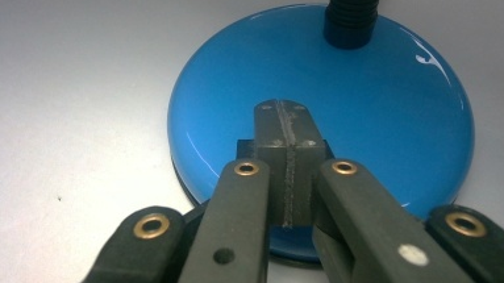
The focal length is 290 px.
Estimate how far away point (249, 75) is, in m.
0.136
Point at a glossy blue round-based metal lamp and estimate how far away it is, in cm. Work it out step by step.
Position in the image: (328, 57)
Endpoints: (179, 78), (466, 98)
Span in the image = sqrt((466 - 179)^2 + (98 - 78)^2) = 288 px
True span: about 13.1 cm
Distance from the camera = focal length * true span / span in the image = 290 * 13.1 / 288 = 13.2 cm
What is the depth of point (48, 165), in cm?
14.5
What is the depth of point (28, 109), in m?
0.167
